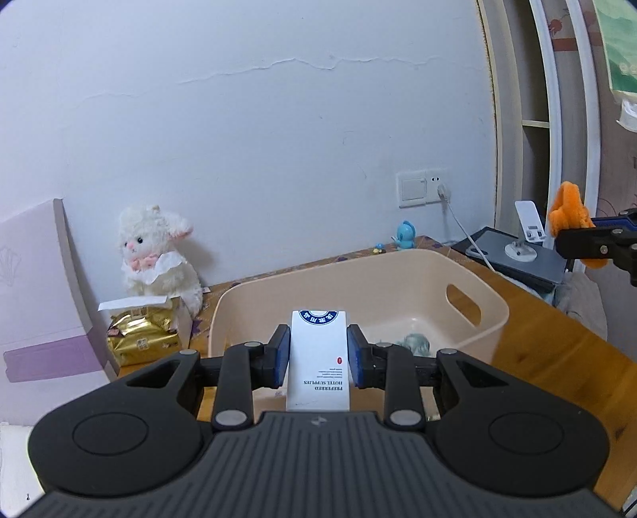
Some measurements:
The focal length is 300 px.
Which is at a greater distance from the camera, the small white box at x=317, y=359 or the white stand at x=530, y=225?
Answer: The white stand
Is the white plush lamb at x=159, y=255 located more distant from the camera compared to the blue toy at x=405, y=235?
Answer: No
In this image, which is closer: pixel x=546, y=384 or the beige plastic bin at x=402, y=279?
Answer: Pixel x=546, y=384
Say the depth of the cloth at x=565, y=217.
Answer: 20.1 cm
